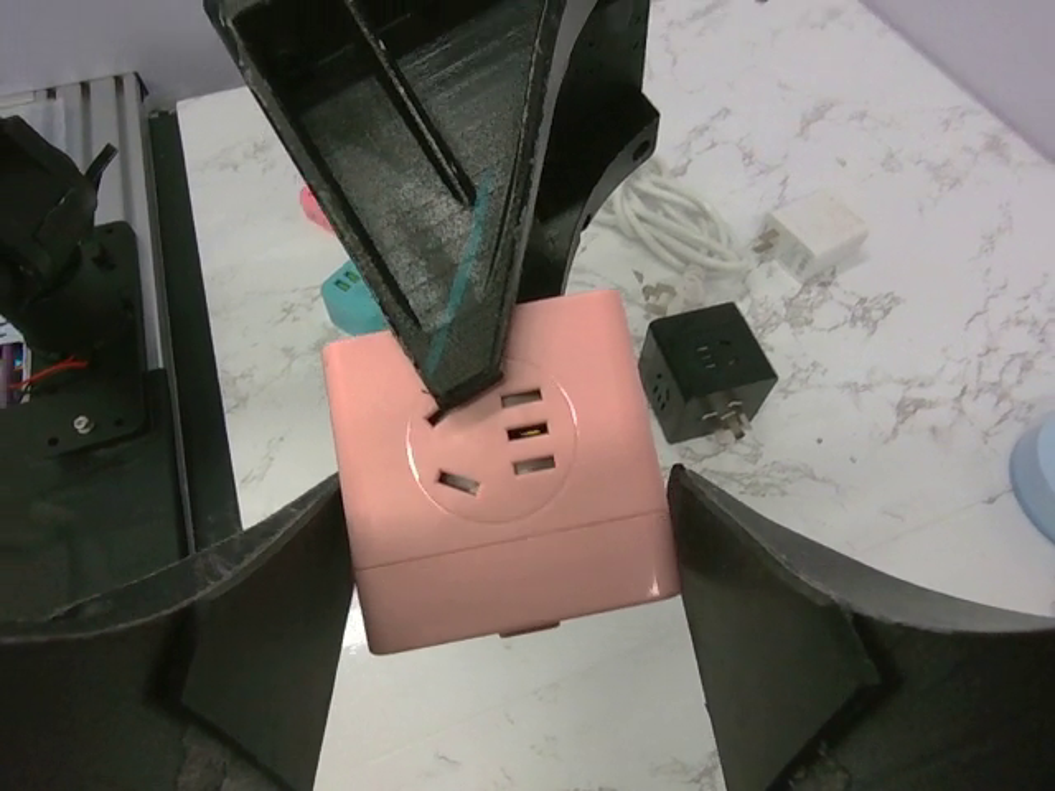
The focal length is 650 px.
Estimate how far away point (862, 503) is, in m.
0.392
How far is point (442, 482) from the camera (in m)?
0.118
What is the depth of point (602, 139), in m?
0.198
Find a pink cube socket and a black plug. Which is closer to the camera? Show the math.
Pink cube socket: pixel (511, 514), depth ≈ 11.6 cm
Black plug: pixel (709, 378), depth ≈ 37.0 cm
Depths: 11.6 < 37.0
Answer: pink cube socket
